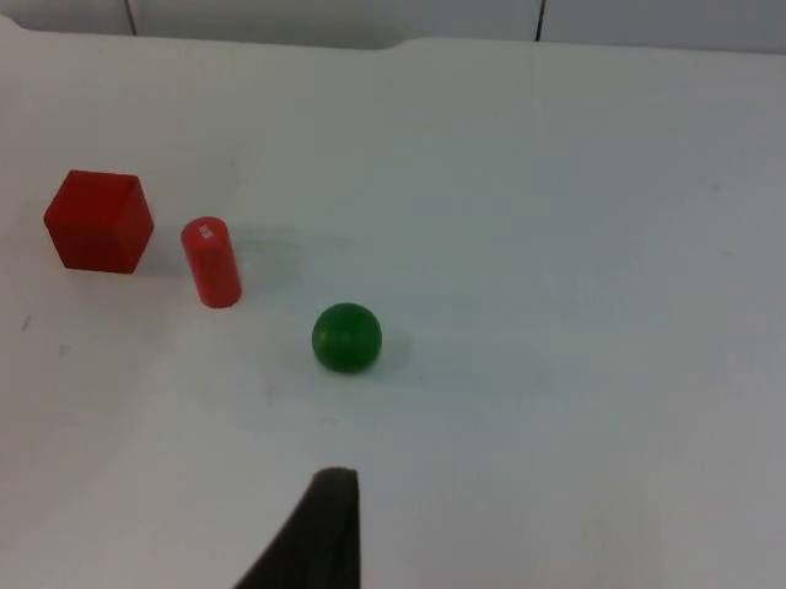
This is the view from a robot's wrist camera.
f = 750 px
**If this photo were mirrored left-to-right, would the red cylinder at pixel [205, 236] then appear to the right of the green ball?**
yes

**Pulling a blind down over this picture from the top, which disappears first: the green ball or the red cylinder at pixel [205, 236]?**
the red cylinder

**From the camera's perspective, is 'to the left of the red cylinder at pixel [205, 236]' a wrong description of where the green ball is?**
yes

